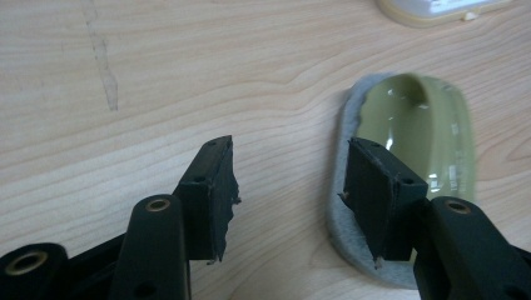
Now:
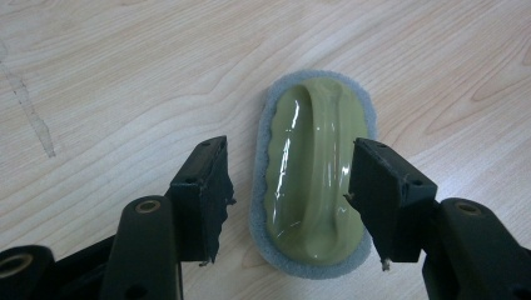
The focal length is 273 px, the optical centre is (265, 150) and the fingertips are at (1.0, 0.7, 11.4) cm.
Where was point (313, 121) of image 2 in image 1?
[430, 107]
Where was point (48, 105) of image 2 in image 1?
[123, 65]
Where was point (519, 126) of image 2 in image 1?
out of view
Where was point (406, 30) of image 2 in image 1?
[477, 67]
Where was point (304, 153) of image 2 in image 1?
[405, 144]
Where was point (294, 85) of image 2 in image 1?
[387, 78]
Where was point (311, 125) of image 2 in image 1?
[421, 112]
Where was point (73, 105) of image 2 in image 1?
[148, 69]
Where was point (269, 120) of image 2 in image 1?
[358, 108]
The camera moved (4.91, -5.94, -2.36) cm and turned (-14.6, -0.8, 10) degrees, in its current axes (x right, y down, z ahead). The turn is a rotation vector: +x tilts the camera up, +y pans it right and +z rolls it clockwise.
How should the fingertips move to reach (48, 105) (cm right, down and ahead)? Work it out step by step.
Same point in image 1: (123, 65)
Lens distortion: small
Corrected for the turn = (123, 65) rotated by (14.6, 0.8, -10) degrees = (92, 12)
Parallax in y = 12 - 105 = -93 px
Pixels from centre = 12 - 150 = -138 px
Depth = (focal length * move down - pixels from centre * move ahead) / parallax = (273 * (-5.94) - (-138) * (-2.36)) / (-93) = (-1621.62 - 325.68) / (-93) = -1947.3 / (-93) = 20.9 cm
Right of the camera ≈ -16.8 cm
Down from the camera ≈ -3.5 cm
Offset = (right, down, depth) - fingertips = (-16.8, -3.5, 20.9) - (1.0, 0.7, 11.4) = (-17.8, -4.2, 9.5) cm
If I closed now, would that point be between the fingertips? no
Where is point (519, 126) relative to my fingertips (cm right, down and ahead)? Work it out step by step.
Same point in image 1: out of view, so can't triangulate
Estimated depth ≈ 20.7 cm
Right of the camera = (x - centre x) * depth / focal length = (519 - 265) * 20.7 / 273 = 19.3 cm
Down from the camera = (y - centre y) * depth / focal length = (126 - 150) * 20.7 / 273 = -1.8 cm
Offset = (right, down, depth) - fingertips = (19.3, -1.8, 20.7) - (1.0, 0.7, 11.4) = (18.3, -2.5, 9.3) cm
If I closed now, would that point be between the fingertips? no
